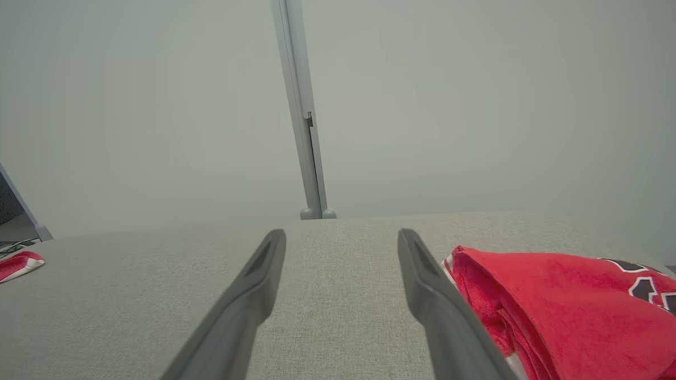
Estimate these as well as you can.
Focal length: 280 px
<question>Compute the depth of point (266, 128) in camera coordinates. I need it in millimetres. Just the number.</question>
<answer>723</answer>
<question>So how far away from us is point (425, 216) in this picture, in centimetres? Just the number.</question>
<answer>45.8</answer>
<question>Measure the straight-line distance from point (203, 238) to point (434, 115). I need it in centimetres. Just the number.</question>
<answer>55.0</answer>
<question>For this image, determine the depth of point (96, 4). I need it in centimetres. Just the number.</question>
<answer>64.0</answer>
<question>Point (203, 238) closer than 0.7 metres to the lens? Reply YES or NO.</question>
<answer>YES</answer>
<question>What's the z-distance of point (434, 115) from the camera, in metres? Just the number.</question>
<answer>0.656</answer>
